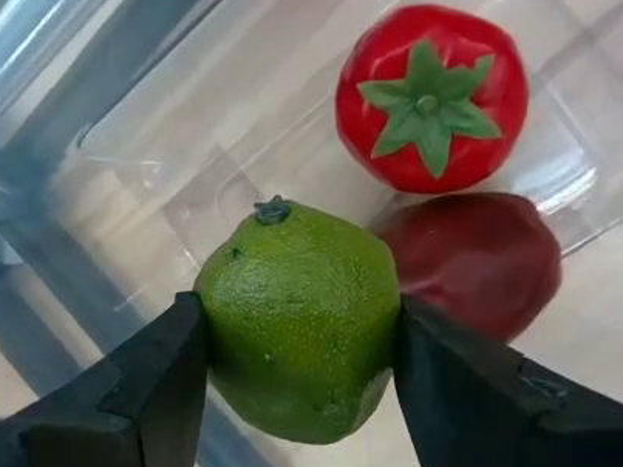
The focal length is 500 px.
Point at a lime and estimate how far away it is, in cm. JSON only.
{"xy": [296, 320], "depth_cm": 8.8}
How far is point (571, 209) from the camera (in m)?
0.219
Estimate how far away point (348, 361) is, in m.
0.089
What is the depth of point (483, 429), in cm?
6.9
